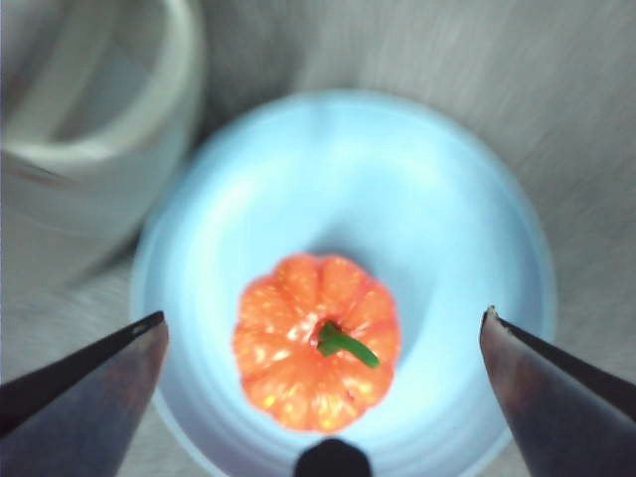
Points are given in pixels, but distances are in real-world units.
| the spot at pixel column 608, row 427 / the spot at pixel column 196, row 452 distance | 18.4 cm |
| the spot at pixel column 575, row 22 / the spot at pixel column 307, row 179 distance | 18.1 cm |
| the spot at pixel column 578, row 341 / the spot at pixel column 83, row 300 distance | 27.0 cm |
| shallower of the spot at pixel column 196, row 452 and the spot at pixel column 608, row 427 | the spot at pixel column 608, row 427 |
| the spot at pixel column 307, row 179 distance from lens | 25.0 cm |
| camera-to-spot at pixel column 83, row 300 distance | 25.0 cm |
